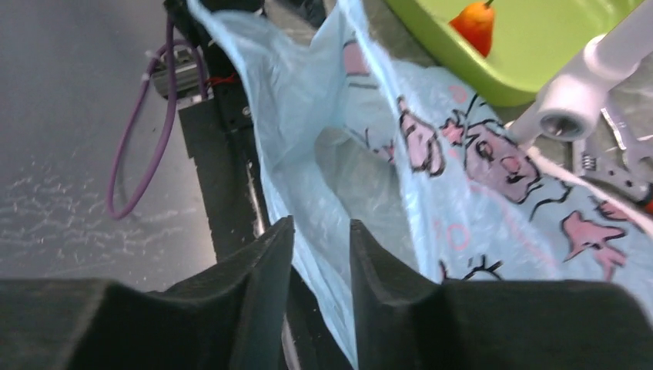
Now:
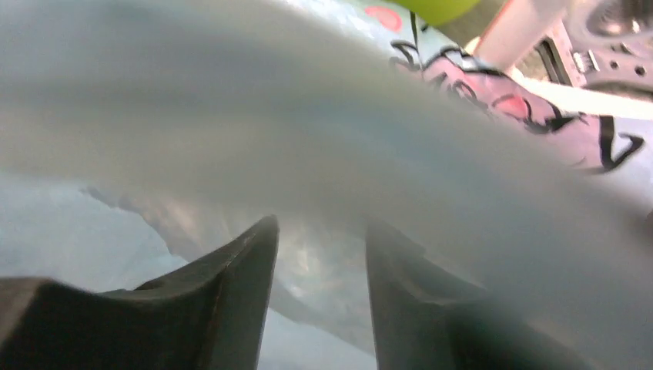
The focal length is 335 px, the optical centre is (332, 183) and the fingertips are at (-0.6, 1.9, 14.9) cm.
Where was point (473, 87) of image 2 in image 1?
[493, 146]
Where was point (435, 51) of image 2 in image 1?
[481, 119]
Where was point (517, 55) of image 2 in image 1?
[530, 136]
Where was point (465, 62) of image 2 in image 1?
[498, 129]
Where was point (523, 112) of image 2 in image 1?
[514, 169]
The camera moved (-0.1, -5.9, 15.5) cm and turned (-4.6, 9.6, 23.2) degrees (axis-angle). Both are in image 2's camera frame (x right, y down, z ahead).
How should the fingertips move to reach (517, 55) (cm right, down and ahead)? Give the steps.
In image 1: (530, 136)
Lens distortion: small
Without the rotation = (530, 136) rotated by (4.6, -9.6, -23.2) degrees = (428, 53)
Shift in x = 428 - 517 = -89 px
Pixels from centre = 428 - 332 = 96 px
Depth = (focal length * move right - pixels from centre * move ahead) / shift = (335 * (-0.1) - 96 * 15.5) / (-89) = (-33.5 - 1488) / (-89) = -1521.5 / (-89) = 17.1 cm
Right of the camera: about 9.6 cm
Down from the camera: about -6.6 cm
Offset = (right, down, depth) - fingertips = (9.6, -6.6, 17.1) - (-0.6, 1.9, 14.9) = (10.2, -8.5, 2.2) cm
Between the fingers? no
